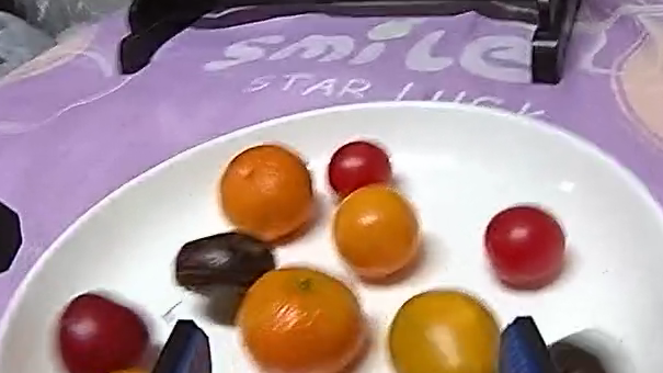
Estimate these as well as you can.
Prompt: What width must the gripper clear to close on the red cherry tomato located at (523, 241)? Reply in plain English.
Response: To grasp the red cherry tomato located at (523, 241), the gripper must open about 2.9 centimetres.

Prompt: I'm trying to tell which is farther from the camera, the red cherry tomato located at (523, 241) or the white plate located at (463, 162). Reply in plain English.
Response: Of the red cherry tomato located at (523, 241) and the white plate located at (463, 162), the one sitting further away is the white plate.

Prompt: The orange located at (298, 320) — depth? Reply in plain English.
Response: Seen from the camera, the orange located at (298, 320) lies at a depth of 21.6 centimetres.

